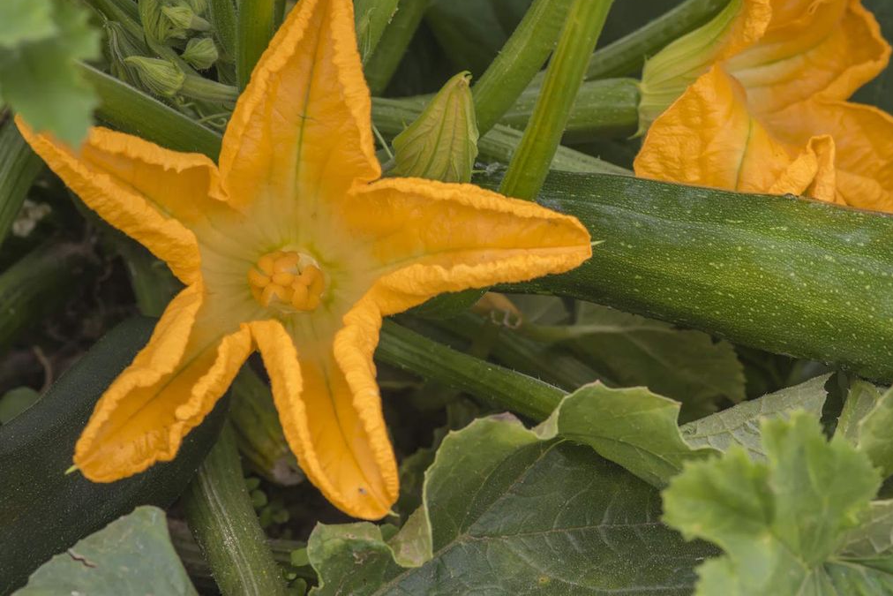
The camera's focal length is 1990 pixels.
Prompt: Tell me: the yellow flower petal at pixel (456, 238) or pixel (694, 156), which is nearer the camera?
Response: Pretty sure it's the yellow flower petal at pixel (456, 238).

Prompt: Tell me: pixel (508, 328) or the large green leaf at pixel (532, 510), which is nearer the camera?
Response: Pretty sure it's the large green leaf at pixel (532, 510).

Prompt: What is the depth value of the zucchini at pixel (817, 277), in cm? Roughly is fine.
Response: Close to 61 cm.

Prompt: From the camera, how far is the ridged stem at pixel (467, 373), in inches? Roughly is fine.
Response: It's roughly 26 in from the lens.

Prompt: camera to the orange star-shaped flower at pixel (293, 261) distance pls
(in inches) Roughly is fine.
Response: 23 in from the camera.

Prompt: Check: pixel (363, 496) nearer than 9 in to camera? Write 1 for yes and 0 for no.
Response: 0

